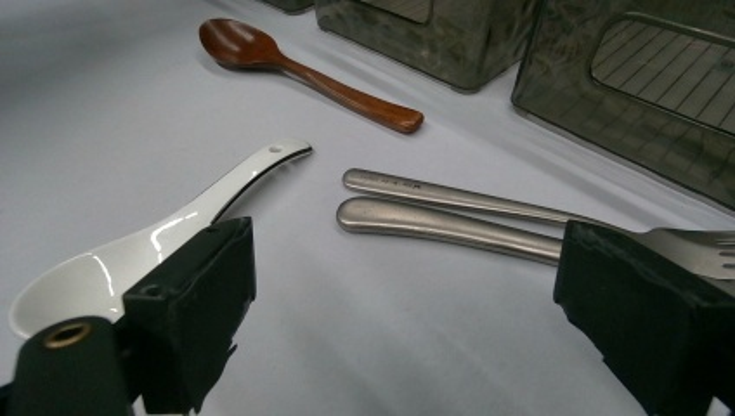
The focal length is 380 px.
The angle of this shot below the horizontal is 50 deg.
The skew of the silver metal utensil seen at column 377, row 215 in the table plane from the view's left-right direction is 13 deg.
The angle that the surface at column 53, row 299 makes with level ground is 39 deg.
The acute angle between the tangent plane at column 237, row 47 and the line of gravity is 71 deg.
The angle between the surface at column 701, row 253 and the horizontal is 5 deg.
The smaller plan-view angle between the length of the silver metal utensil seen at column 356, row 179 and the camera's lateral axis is 18 deg.
